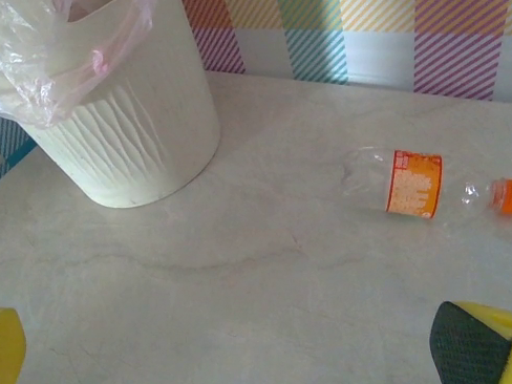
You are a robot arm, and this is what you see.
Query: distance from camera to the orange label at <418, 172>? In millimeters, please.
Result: About 369 mm.
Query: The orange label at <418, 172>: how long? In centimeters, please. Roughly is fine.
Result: About 6 cm.
